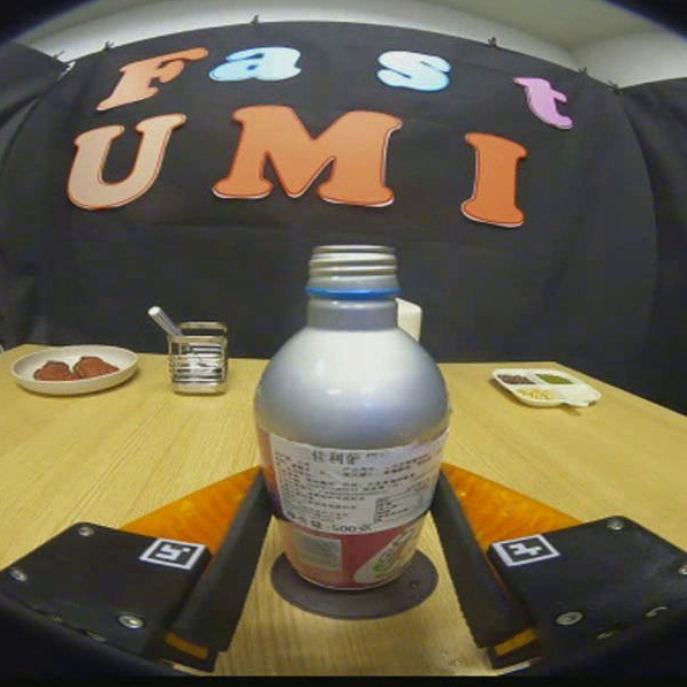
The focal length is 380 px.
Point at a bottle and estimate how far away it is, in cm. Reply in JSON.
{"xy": [352, 415], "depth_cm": 9.7}
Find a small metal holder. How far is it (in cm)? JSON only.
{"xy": [197, 357], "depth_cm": 48.1}
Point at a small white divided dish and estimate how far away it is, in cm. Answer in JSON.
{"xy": [546, 386], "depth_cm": 56.1}
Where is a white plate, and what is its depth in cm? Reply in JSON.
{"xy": [74, 368], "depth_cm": 48.3}
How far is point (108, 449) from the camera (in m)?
0.31
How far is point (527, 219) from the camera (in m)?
0.76
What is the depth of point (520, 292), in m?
0.80
